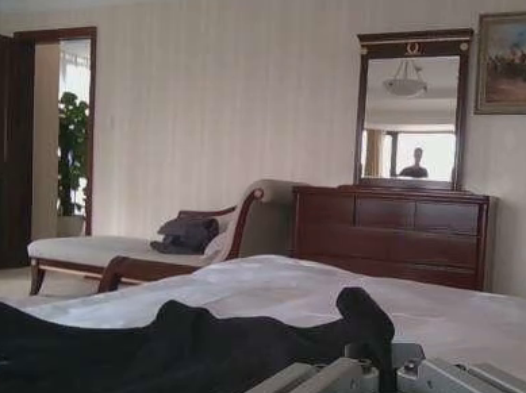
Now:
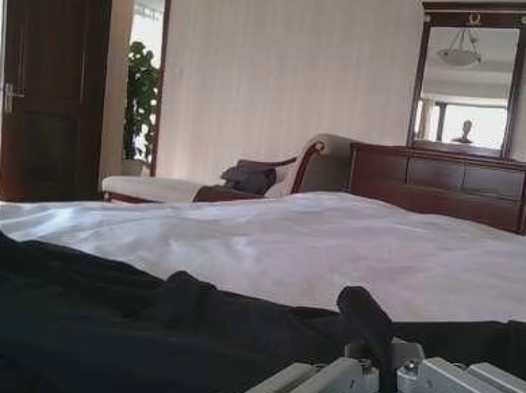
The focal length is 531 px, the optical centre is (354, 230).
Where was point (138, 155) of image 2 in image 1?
[77, 211]
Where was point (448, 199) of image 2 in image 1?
[400, 239]
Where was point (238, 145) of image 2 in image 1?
[177, 194]
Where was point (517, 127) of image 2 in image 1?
[466, 157]
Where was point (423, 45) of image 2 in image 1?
[362, 79]
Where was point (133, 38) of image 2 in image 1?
[62, 89]
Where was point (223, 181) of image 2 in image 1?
[162, 237]
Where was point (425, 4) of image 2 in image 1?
[360, 37]
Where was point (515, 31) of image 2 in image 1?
[455, 58]
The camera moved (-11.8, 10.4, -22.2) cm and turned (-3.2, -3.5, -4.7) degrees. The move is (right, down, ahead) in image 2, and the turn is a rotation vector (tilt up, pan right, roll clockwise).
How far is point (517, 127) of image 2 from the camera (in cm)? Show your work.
Same point in image 1: (466, 157)
Lens distortion: small
With the camera's turn undone = (466, 157) rotated by (3.2, 3.5, 4.7) degrees = (509, 136)
Parallax in y = 136 - 127 = 9 px, too small to triangulate
Depth by eye: about 346.9 cm
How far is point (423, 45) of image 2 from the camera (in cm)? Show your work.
Same point in image 1: (362, 79)
Lens distortion: small
With the camera's turn undone = (362, 79) rotated by (3.2, 3.5, 4.7) degrees = (409, 48)
Parallax in x = 409 - 423 = -14 px
Pixels from centre = 409 - 354 = 55 px
Depth = (focal length * move right - pixels from centre * move ahead) / parallax = (531 * (-11.8) - 55 * (-22.2)) / (-14) = (-6265.8 - (-1221)) / (-14) = -5044.8 / (-14) = 360.3 cm
